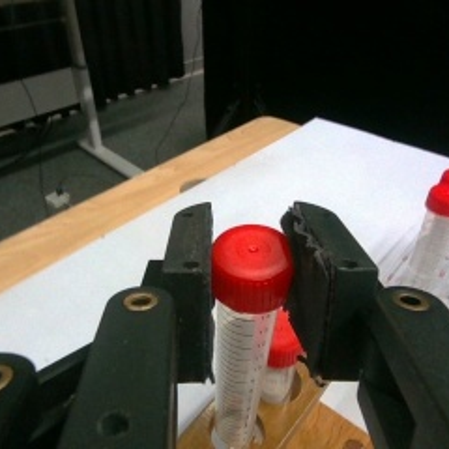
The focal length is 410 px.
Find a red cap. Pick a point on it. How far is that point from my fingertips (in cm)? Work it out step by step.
Where the fingertips would meet: pixel (247, 252), depth ≈ 11.4 cm
Red cap: pixel (253, 262), depth ≈ 8.5 cm
Ahead = object depth - fingertip depth = 8.5 - 11.4 = -2.9 cm
Right of the fingertips ≈ -0.1 cm
Down from the fingertips ≈ 0.0 cm
Straight-line distance = √(ahead² + right² + down²) = √((-2.9)² + (-0.1)² + 0.0²) = 2.9 cm
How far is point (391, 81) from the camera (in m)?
1.000
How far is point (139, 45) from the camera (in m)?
2.297
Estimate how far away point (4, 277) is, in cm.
39.1
